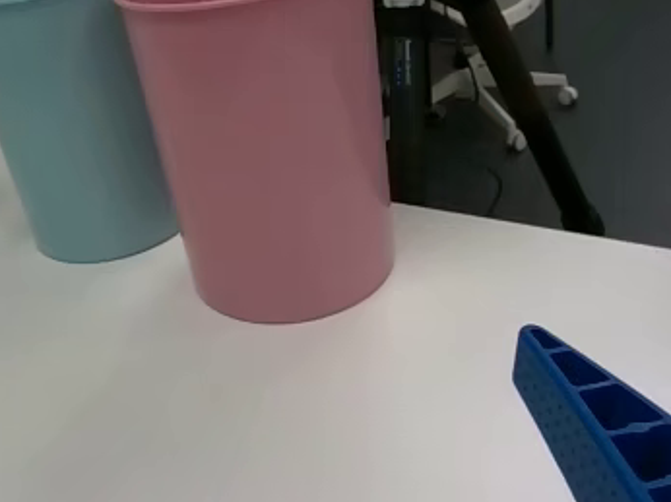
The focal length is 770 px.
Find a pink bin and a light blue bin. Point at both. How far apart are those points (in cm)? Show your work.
Pink bin: pixel (262, 94), depth ≈ 42.9 cm
Light blue bin: pixel (55, 68), depth ≈ 53.6 cm
Gap across the image ≈ 14.3 cm
Depth gap = 53.6 - 42.9 = 10.7 cm
Straight-line distance = sqrt(gap across the image^2 + depth gap^2) = sqrt(14.3^2 + 10.7^2) = 17.9 cm
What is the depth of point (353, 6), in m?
0.438
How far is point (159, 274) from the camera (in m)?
0.576
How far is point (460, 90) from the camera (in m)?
2.487
